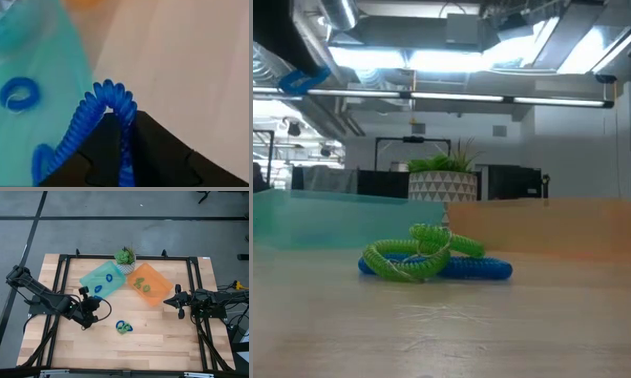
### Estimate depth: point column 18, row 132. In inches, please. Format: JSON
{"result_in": 13.8}

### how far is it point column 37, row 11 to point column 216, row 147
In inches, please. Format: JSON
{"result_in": 9.9}

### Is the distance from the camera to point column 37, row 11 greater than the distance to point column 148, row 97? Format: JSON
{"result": true}

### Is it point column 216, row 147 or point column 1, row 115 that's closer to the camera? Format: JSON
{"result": "point column 216, row 147"}

